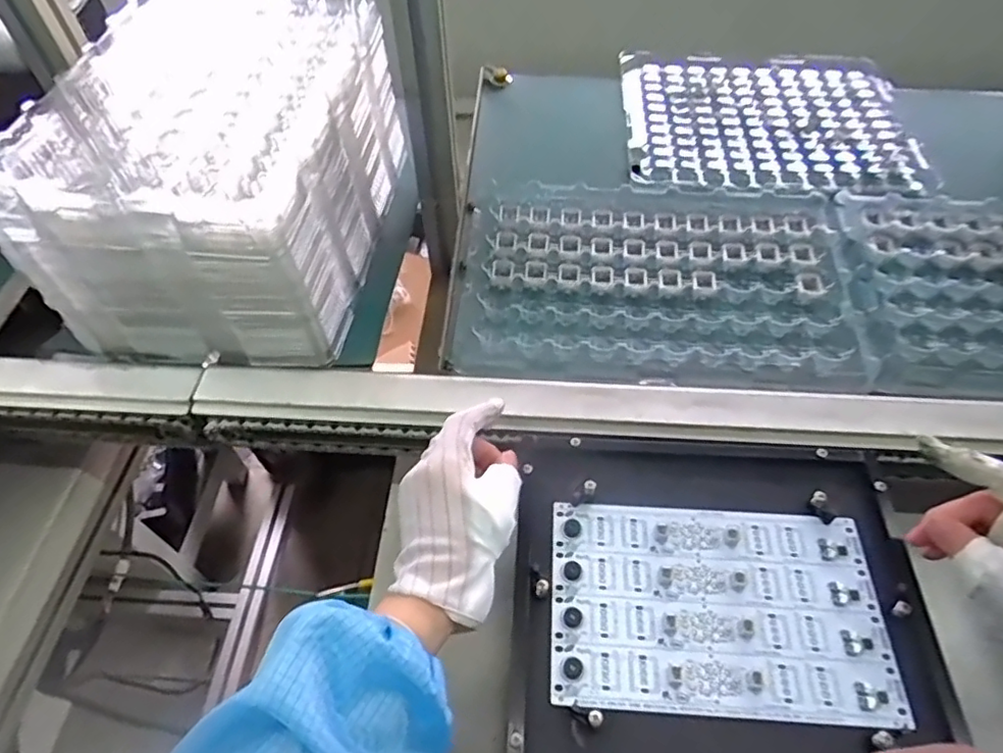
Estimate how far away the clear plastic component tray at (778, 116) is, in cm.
68.9
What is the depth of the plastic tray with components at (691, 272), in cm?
54.2
